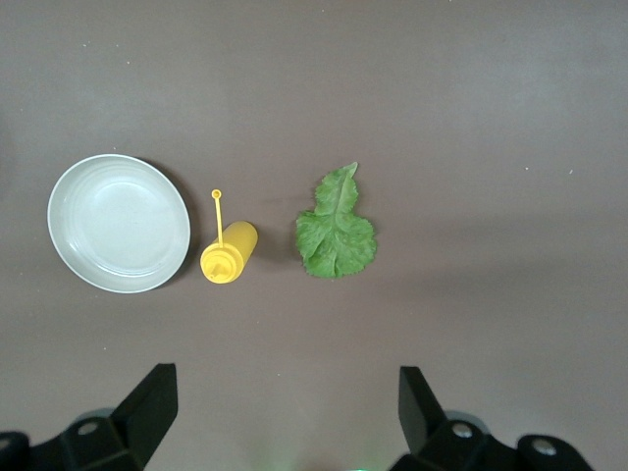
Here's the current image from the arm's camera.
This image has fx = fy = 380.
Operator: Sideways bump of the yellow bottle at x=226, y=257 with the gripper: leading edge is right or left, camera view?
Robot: Left
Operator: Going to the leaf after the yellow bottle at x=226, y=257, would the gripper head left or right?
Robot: Right
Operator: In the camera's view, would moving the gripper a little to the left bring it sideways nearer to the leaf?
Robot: No
